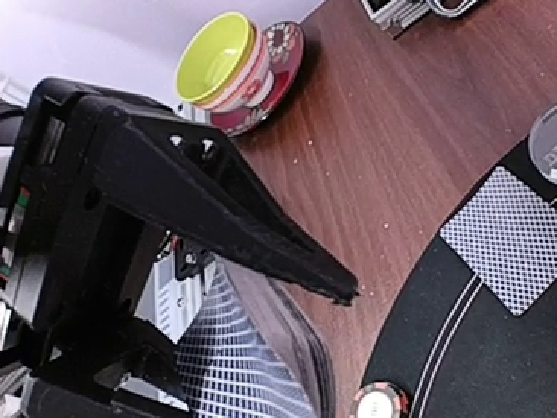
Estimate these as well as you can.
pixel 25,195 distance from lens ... 14 centimeters.
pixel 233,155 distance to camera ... 17 centimeters.
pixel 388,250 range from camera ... 37 centimeters.
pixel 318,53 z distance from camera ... 54 centimeters.
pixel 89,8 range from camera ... 62 centimeters.
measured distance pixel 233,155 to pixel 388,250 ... 23 centimeters.
